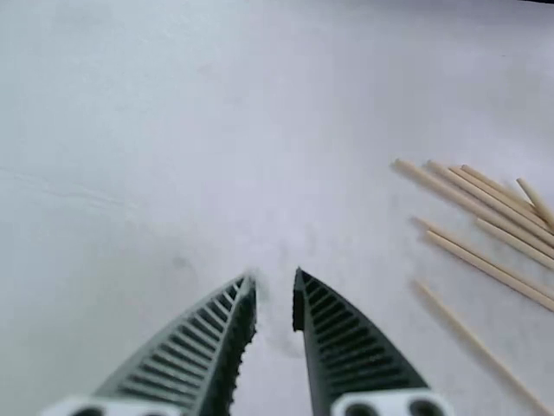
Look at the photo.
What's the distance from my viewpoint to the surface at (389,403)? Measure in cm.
7.5 centimeters.
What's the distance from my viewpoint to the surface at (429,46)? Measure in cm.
35.7 centimeters.
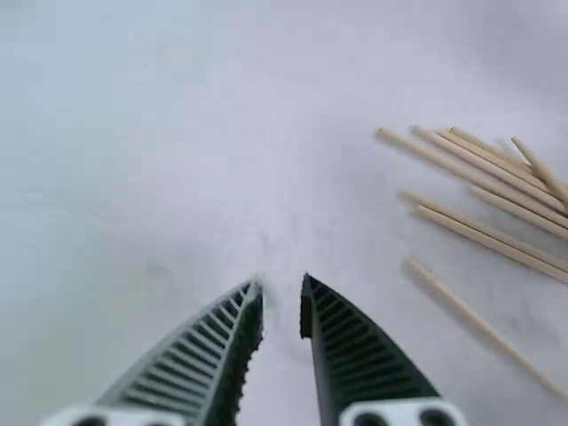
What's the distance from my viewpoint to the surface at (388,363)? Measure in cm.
9.2 centimeters.
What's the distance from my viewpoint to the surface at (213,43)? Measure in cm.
32.8 centimeters.
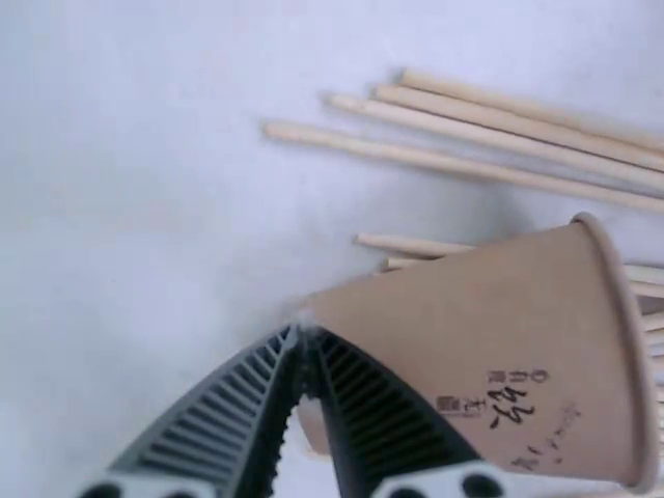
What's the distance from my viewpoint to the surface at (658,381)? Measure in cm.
18.9 centimeters.
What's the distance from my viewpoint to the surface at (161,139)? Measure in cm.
16.5 centimeters.
